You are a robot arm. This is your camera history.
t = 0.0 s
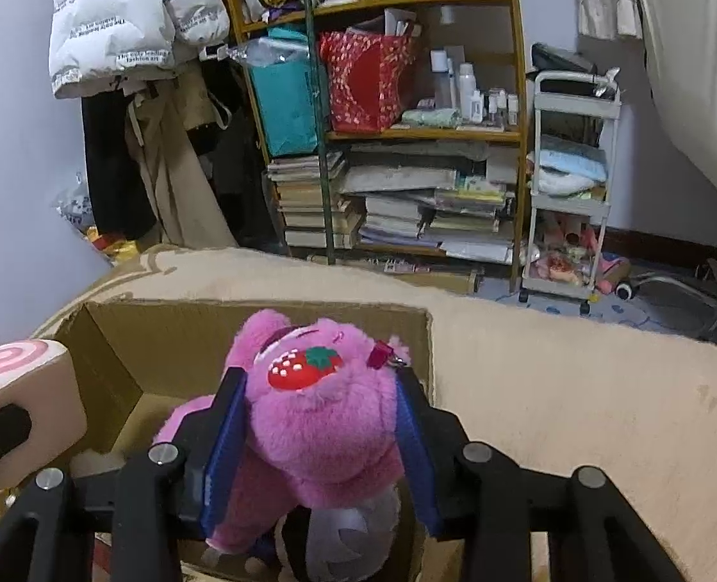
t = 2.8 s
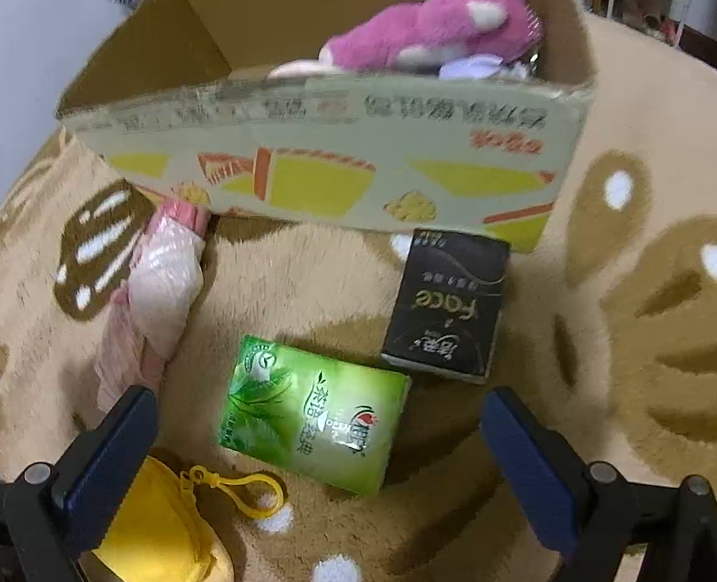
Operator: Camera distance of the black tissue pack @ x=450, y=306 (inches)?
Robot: 6.5 in
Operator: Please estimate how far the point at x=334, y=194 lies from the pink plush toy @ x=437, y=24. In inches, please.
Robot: 3.9 in
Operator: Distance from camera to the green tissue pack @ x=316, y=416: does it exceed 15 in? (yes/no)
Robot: no
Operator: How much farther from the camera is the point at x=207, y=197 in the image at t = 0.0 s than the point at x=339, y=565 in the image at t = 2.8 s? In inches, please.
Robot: 34.9 in
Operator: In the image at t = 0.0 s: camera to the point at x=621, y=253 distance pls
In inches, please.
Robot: 41.8 in
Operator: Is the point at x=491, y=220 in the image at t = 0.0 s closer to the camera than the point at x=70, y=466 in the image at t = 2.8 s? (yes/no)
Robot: no
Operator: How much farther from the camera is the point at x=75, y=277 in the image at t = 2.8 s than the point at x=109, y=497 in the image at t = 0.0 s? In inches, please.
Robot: 7.3 in
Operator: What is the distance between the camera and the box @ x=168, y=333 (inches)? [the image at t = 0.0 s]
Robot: 9.5 in
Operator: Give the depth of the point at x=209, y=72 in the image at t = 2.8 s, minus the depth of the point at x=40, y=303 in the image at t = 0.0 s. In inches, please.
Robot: -27.4 in
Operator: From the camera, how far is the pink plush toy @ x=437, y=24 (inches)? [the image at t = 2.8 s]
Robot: 6.1 in
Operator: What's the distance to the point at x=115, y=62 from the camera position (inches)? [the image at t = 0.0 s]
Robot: 23.3 in
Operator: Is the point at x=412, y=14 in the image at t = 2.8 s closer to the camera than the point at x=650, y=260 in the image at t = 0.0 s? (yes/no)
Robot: yes
